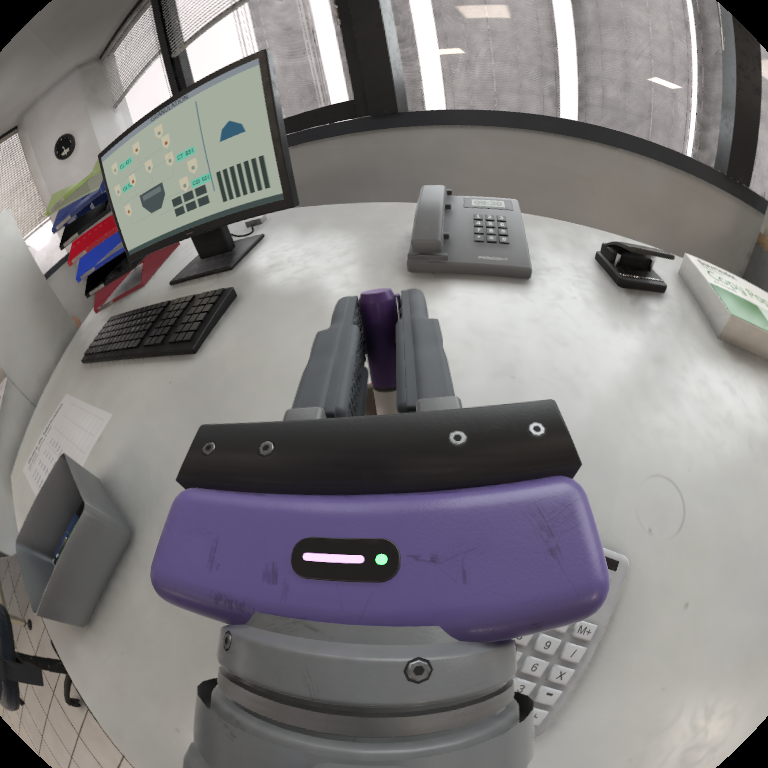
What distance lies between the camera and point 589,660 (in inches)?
4.24

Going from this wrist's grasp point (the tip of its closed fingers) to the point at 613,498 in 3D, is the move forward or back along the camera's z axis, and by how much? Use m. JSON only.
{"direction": "forward", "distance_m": 0.041}

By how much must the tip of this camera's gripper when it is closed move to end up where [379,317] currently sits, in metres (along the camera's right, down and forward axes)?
(-0.002, 0.003, -0.013)

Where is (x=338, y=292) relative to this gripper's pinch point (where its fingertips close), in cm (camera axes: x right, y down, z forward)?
(-6.7, -10.2, 28.6)

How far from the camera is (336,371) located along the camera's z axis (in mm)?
100

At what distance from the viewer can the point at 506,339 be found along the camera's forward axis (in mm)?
325

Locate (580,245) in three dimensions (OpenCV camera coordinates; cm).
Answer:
(38.4, -27.1, 47.0)

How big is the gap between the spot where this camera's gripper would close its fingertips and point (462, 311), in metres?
0.246

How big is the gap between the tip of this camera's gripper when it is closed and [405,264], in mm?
356

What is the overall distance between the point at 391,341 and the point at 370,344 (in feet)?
0.033

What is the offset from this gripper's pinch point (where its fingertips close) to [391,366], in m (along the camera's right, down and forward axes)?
(0.004, 0.025, -0.003)

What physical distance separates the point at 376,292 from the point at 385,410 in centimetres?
6.0

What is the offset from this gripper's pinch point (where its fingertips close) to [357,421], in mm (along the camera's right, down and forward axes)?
(-6, 42, -80)

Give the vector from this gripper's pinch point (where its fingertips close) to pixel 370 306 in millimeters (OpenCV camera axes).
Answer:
(-6, -2, -15)

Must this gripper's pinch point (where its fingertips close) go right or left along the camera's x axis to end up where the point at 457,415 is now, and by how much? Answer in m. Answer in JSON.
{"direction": "right", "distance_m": 0.017}

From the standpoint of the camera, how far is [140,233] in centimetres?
54.5

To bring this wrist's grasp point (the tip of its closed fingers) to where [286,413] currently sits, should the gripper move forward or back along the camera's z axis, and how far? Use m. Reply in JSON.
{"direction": "back", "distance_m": 0.063}

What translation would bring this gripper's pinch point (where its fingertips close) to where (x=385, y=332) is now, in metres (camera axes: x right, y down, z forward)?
(0.001, 0.010, -0.010)

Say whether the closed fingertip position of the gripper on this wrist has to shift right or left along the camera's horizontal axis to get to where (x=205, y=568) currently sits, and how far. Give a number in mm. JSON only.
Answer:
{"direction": "left", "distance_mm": 34}
